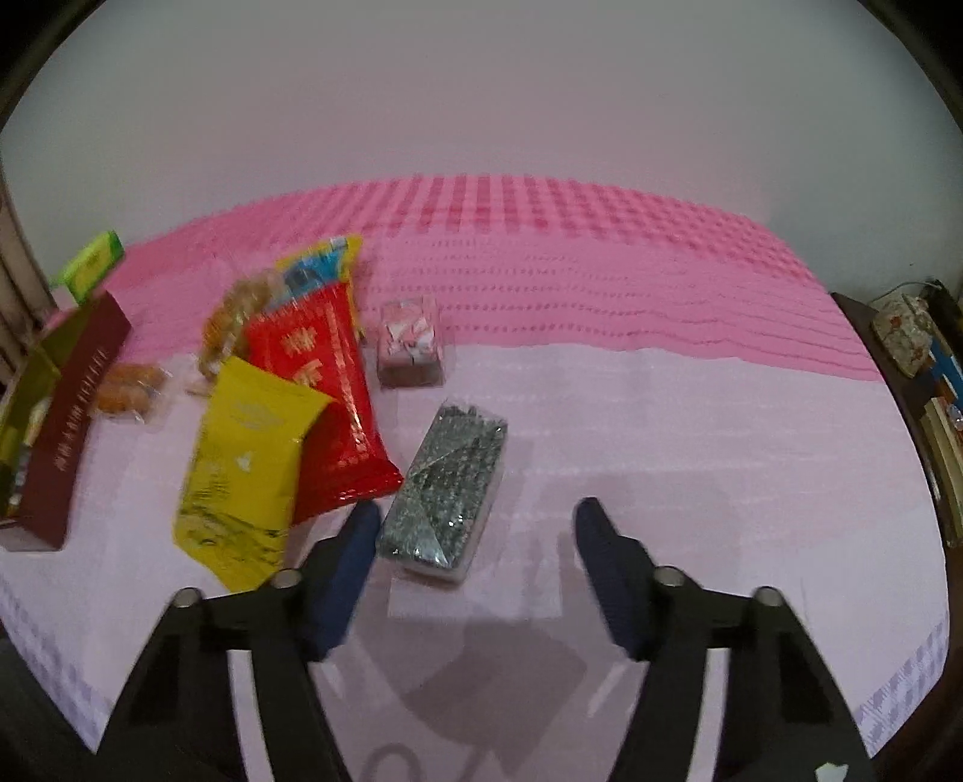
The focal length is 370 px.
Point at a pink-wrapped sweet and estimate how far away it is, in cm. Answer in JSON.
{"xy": [409, 332], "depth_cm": 18.0}
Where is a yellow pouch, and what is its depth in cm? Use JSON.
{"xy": [239, 495], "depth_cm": 12.0}
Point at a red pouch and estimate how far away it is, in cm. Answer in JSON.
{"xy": [306, 343], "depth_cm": 15.8}
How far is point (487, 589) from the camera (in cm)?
13.0
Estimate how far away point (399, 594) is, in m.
0.128
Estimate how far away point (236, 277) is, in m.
0.263
